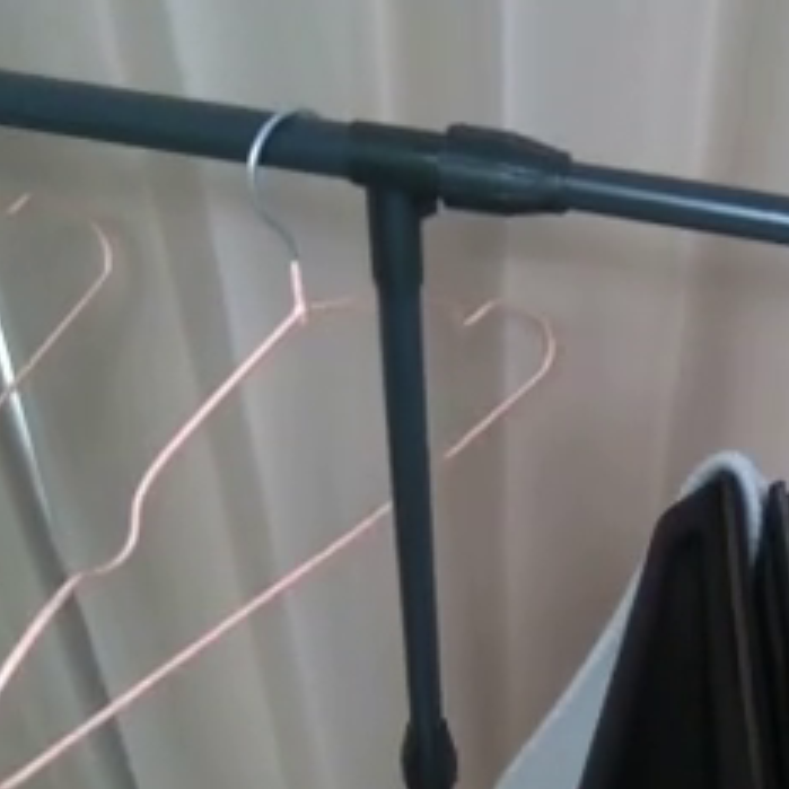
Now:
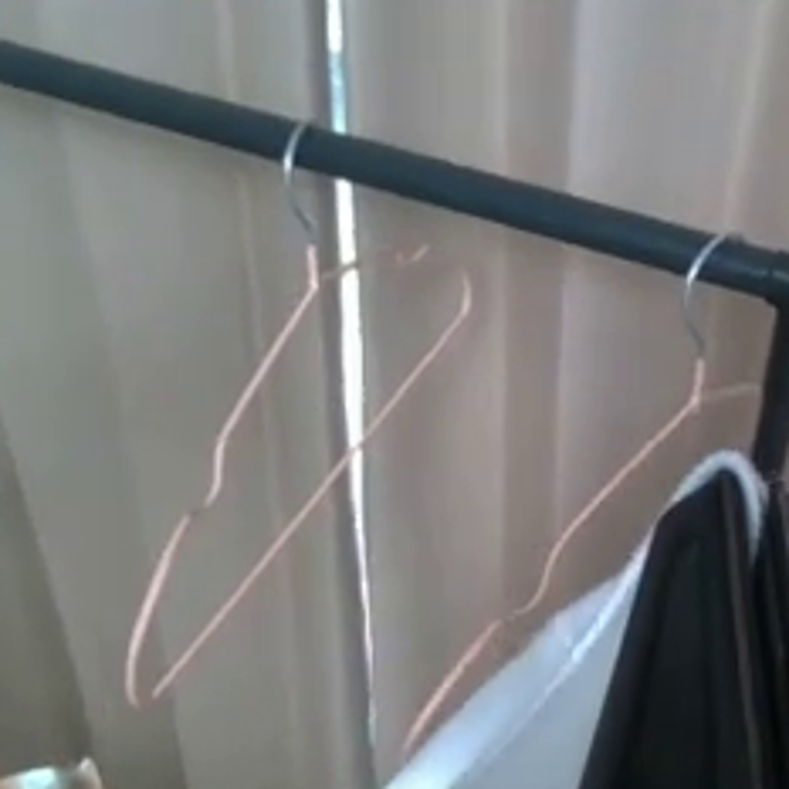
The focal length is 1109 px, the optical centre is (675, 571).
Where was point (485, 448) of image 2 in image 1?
[180, 427]
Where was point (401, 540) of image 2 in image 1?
[106, 542]
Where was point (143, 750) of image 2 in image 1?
out of view
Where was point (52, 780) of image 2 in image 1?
out of view
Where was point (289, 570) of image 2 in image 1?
out of view
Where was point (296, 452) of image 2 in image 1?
out of view
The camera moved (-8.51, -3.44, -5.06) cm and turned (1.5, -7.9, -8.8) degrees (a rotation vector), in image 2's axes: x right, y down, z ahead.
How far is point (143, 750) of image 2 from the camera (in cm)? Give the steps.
Same point in image 1: out of view, so can't triangulate
Depth by eye ≈ 146.3 cm
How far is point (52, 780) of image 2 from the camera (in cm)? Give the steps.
Same point in image 1: out of view, so can't triangulate
Depth by eye ≈ 164.2 cm
